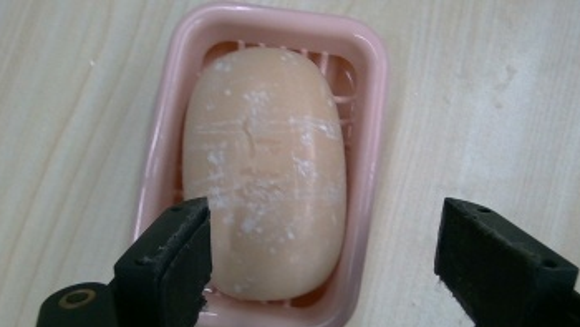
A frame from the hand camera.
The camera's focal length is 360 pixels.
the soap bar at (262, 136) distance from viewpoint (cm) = 11.7
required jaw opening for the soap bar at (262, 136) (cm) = 5.6
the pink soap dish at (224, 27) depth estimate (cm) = 14.6
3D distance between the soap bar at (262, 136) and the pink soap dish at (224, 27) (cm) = 6.0
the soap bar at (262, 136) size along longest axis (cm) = 8.8
